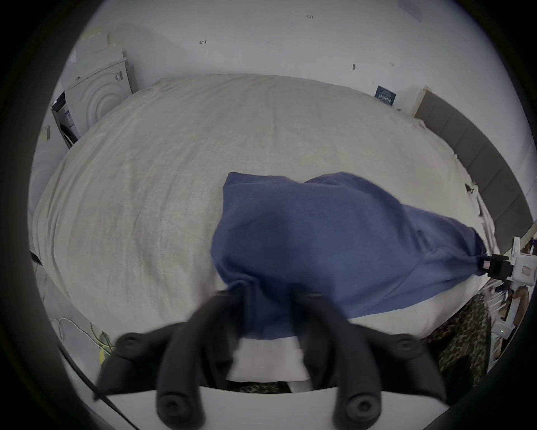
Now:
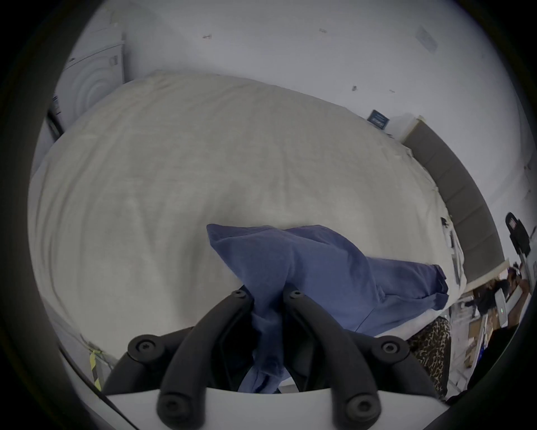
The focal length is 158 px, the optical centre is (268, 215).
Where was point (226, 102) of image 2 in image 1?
[223, 88]
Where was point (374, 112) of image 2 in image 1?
[379, 88]
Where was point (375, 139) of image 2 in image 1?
[382, 110]
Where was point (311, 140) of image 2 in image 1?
[308, 105]
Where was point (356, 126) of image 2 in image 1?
[360, 99]
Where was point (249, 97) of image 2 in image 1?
[247, 83]
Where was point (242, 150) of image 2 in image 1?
[234, 114]
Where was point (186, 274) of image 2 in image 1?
[160, 212]
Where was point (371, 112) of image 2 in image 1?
[376, 89]
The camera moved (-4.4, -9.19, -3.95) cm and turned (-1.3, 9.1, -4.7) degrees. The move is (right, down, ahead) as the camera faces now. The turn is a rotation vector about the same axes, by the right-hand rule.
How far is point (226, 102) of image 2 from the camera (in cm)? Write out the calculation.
Match in image 1: (223, 88)
Lens distortion: too large to triangulate
Estimated depth ≈ 42.1 cm
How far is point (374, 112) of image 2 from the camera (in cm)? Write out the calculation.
Match in image 1: (379, 88)
Lens distortion: too large to triangulate
Estimated depth ≈ 83.3 cm
